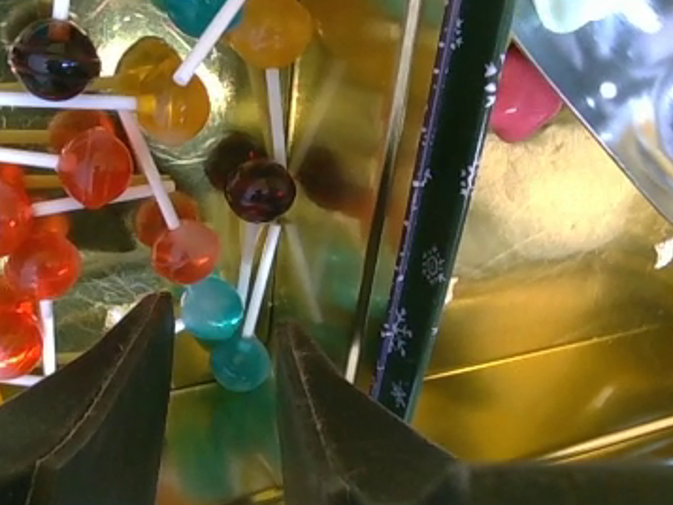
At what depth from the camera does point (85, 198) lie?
13.5 cm

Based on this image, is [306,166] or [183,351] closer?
[306,166]

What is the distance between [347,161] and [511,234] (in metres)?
0.088

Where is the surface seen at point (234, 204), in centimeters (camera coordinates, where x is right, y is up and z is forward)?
(-2.2, 1.0, 15.4)

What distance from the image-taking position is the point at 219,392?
0.185 meters

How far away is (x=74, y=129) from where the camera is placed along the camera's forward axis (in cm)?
13.6

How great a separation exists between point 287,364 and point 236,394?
2.76 inches

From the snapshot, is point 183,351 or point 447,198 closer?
point 447,198

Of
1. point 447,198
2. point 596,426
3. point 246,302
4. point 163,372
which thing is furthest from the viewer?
point 596,426

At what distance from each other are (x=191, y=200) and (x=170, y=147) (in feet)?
0.044

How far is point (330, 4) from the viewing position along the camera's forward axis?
0.443 feet

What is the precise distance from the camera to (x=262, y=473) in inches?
6.51

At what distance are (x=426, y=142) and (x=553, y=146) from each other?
0.097 metres

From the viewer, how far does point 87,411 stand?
92mm

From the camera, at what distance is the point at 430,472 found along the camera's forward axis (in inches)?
2.94

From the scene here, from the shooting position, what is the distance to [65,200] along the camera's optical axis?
0.141 m

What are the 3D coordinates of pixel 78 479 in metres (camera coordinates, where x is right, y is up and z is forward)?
(-0.028, -0.024, 0.077)

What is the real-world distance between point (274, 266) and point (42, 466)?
106 mm

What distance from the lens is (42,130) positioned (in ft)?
0.449

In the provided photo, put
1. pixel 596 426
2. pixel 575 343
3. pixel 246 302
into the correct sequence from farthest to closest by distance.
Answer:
pixel 575 343 > pixel 596 426 > pixel 246 302

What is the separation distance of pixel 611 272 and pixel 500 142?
2.93 inches

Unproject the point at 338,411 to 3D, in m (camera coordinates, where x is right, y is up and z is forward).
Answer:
(0.000, -0.020, 0.095)
